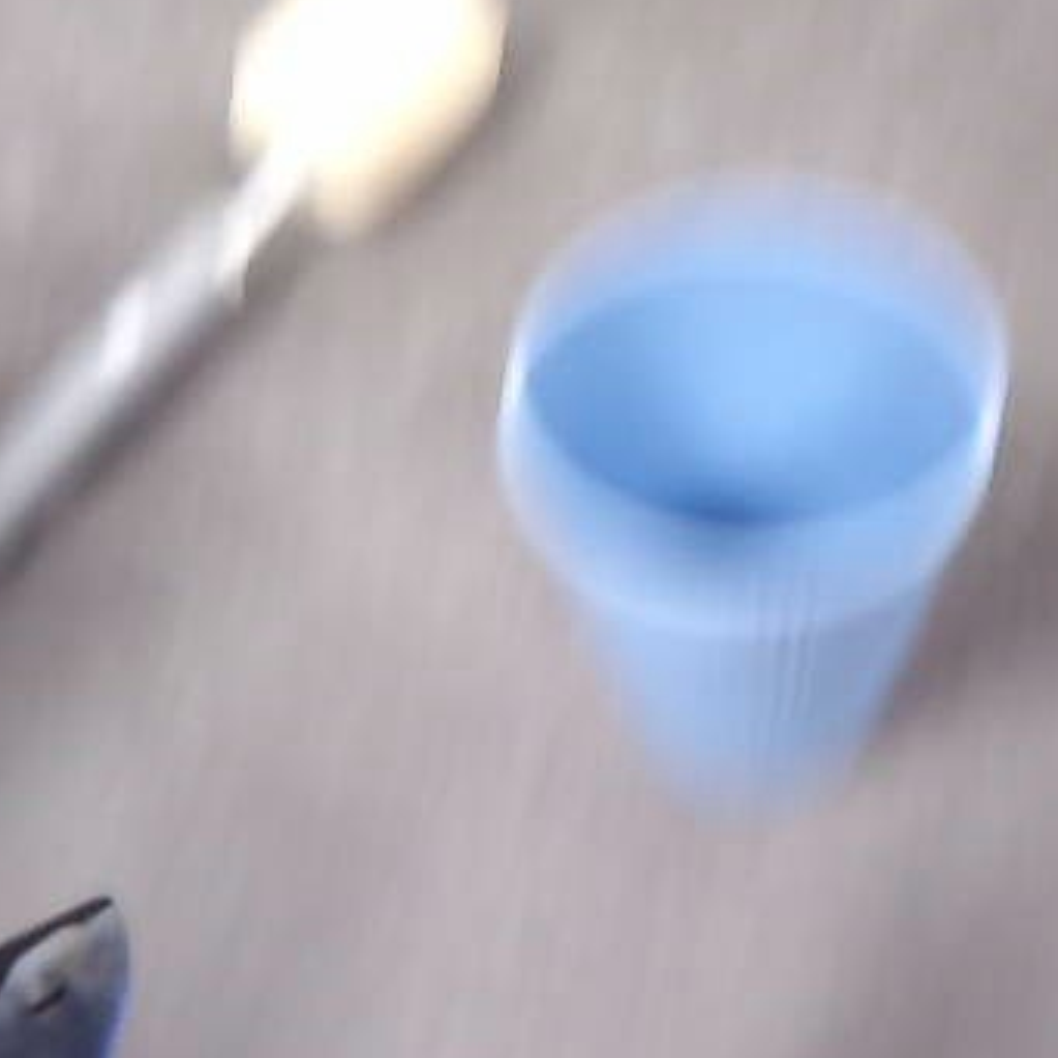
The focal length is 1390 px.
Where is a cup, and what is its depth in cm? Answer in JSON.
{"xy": [758, 373], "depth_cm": 26.4}
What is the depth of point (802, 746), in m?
0.271
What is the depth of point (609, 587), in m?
0.222
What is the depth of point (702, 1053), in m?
0.281
